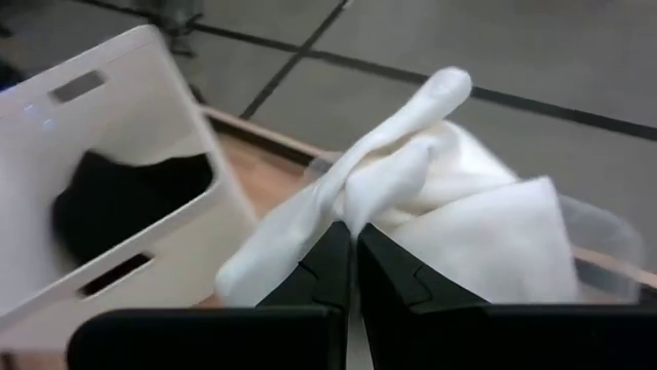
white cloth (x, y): (451,206)
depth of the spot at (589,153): 4.6ft
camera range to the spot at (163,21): 7.7ft
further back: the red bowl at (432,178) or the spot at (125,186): no red bowl in this image
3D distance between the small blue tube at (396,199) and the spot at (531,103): not visible
